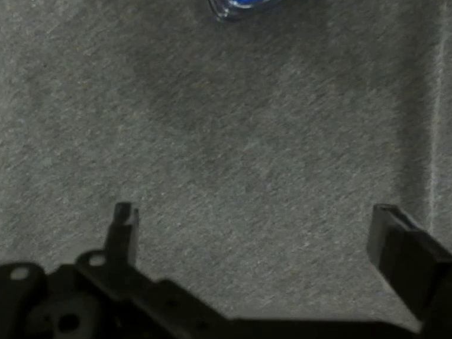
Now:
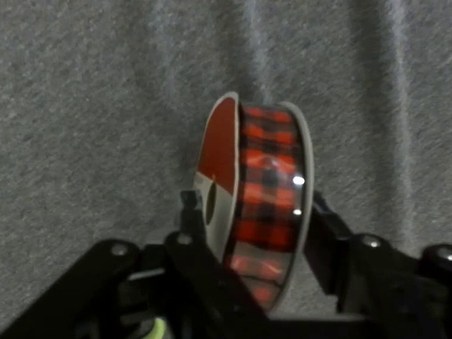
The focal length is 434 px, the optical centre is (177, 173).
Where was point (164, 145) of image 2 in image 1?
hidden
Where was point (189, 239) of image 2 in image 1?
on the gripper
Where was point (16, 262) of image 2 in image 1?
out of view
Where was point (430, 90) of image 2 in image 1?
out of view
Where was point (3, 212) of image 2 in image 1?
hidden
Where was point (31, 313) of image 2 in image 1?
on the gripper
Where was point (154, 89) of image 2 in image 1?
hidden
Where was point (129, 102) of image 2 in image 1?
hidden
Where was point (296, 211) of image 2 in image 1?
moved
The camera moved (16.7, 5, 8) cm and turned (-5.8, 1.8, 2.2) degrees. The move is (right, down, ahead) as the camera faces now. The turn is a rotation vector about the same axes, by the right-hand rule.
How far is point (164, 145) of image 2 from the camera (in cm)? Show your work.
Same point in image 1: hidden, so can't triangulate
Estimated depth ≈ 23.4 cm
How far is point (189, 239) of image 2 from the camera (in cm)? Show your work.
Same point in image 1: it moves with the camera, so can't triangulate
Estimated depth ≈ 12.5 cm
